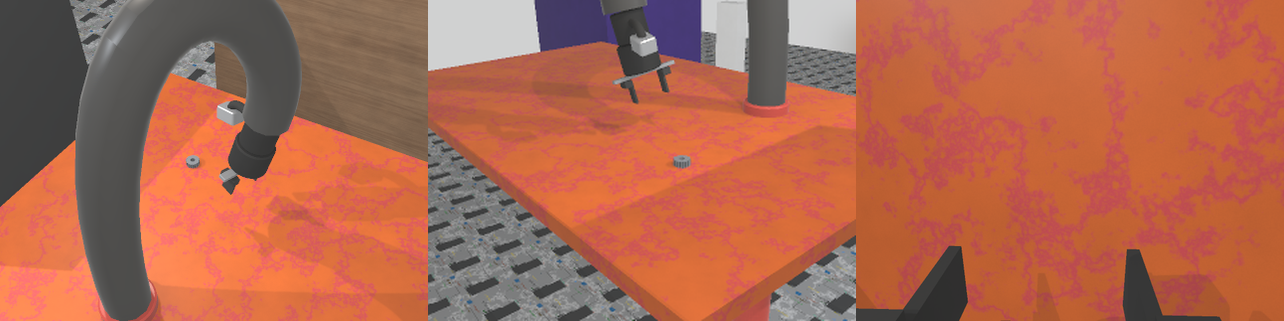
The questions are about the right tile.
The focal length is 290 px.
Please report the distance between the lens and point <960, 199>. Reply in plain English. About 18.2 cm.
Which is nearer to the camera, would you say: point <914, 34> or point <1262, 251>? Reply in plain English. Point <1262, 251> is closer to the camera.
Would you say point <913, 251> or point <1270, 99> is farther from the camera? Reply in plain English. Point <913, 251>, I'd say.
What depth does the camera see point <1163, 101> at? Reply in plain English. Maybe 14.9 cm.
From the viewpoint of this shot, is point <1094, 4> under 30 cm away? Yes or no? Yes
